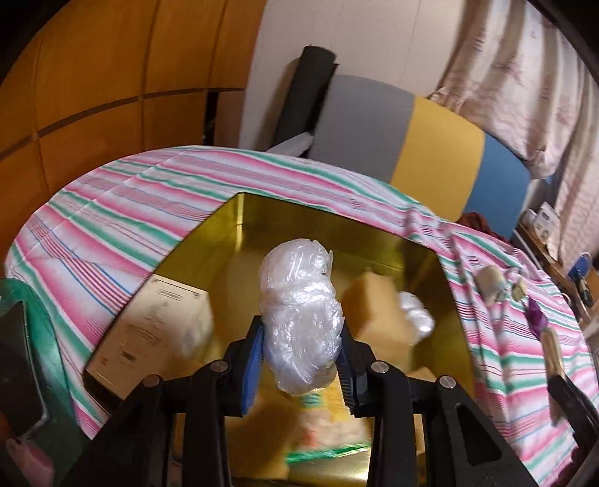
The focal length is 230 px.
Question: Could you work out the distance between the spot at pixel (290, 432) and the yellow sponge-like block at (370, 306)? No need to be exact.
Answer: The distance is about 11 centimeters.

Question: Which is farther away in this picture, the open gold tin box at (321, 221) or the white carton at (157, 329)?
Answer: The more distant is the open gold tin box.

Question: How long would a straight line from the spot at pixel (286, 207) to the white carton at (157, 329) be? No need to be exact.
Answer: Approximately 21 centimeters.

Question: Along the optical axis, what's the offset from the yellow-green packet at (329, 422) to the spot at pixel (382, 106)? No need to be exact.
Answer: 64 centimeters farther.

Question: Judging from the image, how far is the open gold tin box at (321, 221) from the yellow-green packet at (329, 422)? No need to be exact.
Answer: Roughly 23 centimeters in a straight line.

